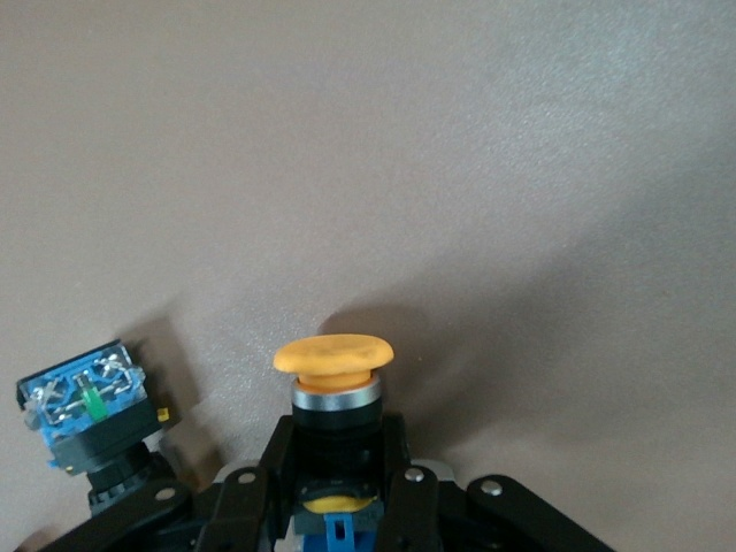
From the lens, the point at (495, 466) is about 15.7 cm away.
The Euclidean distance from the point at (128, 227) to the point at (159, 60) measures 6.5 cm.
Between the point at (232, 412) and the point at (684, 374), the lens is nearest to the point at (684, 374).
The point at (633, 347) appears at a camera distance of 14.3 cm.
Seen from the camera, the point at (710, 61) lies at a depth of 12.9 cm.
Relative to the camera, the point at (159, 60) sits at a depth of 16.6 cm.
